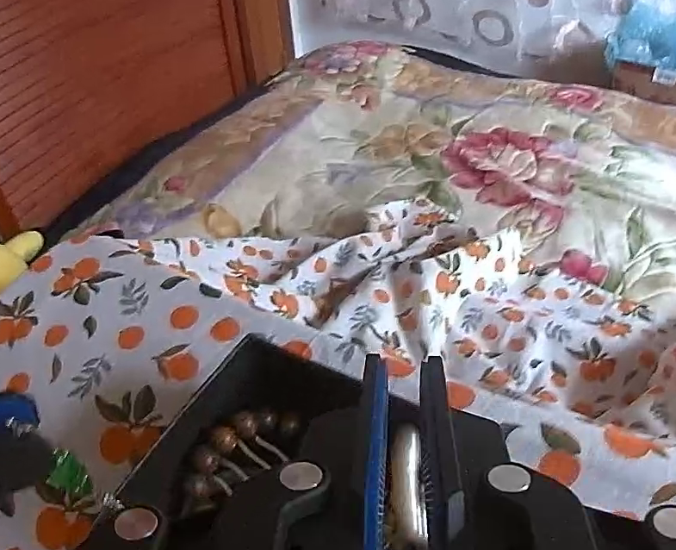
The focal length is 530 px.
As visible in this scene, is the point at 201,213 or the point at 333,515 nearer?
the point at 333,515

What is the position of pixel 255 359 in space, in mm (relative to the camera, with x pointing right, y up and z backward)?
(-41, -42, -260)

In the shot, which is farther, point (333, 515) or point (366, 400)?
point (366, 400)

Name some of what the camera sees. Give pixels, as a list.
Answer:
- silvery bangle (406, 479)

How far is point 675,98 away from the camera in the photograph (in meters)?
1.31

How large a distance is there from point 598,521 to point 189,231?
0.79 metres

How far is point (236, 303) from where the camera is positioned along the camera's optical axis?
357 mm

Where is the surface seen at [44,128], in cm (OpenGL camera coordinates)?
(-54.4, 25.4, -83.6)

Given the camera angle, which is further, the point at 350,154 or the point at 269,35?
the point at 269,35

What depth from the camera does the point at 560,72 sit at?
68.10 inches

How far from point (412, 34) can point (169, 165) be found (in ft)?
4.58

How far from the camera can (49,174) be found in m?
0.88

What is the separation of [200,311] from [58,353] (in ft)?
0.37

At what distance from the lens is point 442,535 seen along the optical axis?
0.07 meters

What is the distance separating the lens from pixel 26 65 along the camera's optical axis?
754 millimetres

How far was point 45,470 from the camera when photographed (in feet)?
0.40

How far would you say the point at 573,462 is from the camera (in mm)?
241

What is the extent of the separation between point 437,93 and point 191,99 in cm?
57.6
